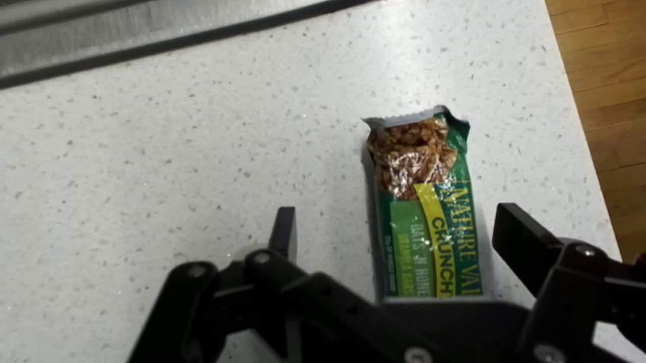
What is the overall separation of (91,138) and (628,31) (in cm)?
134.8

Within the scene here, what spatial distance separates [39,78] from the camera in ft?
0.652

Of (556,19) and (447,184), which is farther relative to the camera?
(556,19)

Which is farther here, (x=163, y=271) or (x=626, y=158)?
(x=626, y=158)

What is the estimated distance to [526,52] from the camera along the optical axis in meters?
0.185

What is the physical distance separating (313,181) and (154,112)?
3.58 inches

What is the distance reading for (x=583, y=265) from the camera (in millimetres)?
103

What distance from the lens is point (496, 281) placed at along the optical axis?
0.173 metres

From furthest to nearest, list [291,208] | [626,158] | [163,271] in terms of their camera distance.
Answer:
[626,158]
[163,271]
[291,208]

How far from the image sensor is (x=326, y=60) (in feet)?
0.625

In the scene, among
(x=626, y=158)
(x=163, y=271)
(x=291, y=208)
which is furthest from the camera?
(x=626, y=158)

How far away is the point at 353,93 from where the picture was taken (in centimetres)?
18.8

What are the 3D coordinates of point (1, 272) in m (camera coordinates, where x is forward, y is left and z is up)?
(0.187, 0.165, -0.048)

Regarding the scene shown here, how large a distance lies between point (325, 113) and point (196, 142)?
0.068 metres

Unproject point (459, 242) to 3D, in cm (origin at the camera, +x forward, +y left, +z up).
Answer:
(15.4, -5.5, -2.7)

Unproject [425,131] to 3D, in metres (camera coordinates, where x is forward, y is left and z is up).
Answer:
(0.164, -0.044, 0.020)

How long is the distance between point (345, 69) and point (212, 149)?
8.0 cm

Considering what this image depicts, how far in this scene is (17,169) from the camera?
0.631 feet

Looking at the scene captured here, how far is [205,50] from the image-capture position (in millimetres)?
195

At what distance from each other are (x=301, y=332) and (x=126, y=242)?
0.131 metres

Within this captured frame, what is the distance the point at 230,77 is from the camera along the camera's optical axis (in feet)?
0.630

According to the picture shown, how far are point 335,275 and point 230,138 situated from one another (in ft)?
0.285
